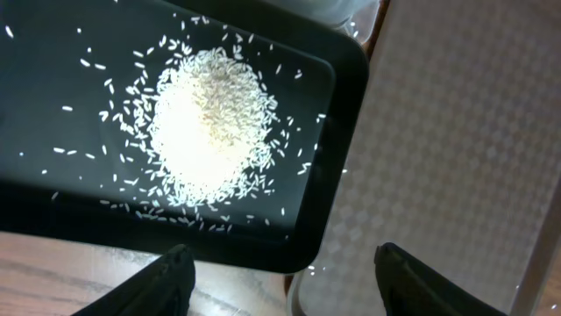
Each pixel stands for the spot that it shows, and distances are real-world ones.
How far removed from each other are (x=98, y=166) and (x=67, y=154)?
22 mm

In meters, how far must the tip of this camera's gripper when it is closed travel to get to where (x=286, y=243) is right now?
0.166

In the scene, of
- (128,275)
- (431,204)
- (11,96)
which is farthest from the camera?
(431,204)

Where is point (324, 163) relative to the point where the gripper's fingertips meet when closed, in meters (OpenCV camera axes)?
(0.037, -0.029, 0.150)

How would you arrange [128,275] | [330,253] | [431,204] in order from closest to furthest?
[128,275] → [330,253] → [431,204]

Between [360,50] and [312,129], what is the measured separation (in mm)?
75

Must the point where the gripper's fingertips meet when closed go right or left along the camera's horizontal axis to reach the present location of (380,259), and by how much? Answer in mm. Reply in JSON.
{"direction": "right", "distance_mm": 31}

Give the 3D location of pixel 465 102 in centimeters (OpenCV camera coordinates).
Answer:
(18.7, -5.7, 28.8)

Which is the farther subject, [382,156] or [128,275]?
[382,156]

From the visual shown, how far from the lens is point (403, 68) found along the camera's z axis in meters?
0.267

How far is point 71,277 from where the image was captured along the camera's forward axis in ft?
0.720

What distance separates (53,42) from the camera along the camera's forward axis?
0.653 feet

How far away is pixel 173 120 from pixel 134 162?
0.146 feet

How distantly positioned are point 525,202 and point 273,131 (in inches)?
12.04

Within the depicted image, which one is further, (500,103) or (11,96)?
(500,103)

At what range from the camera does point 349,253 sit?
0.901ft

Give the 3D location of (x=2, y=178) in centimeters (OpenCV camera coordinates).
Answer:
(-20.0, 1.4, 20.1)

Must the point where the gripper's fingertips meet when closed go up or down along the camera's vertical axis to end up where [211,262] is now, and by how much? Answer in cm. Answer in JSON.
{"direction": "down", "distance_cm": 4.0}

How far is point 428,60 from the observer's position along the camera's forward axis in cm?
27.3

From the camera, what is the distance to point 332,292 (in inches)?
10.82

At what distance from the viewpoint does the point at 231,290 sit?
253 mm

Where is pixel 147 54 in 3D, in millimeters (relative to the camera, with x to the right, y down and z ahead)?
(-102, -78, 214)

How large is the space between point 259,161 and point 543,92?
0.325 meters

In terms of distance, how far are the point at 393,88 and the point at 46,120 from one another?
0.284 m

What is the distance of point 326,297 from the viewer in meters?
0.274

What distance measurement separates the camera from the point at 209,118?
9.03 inches

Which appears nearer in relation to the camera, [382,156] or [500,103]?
[382,156]
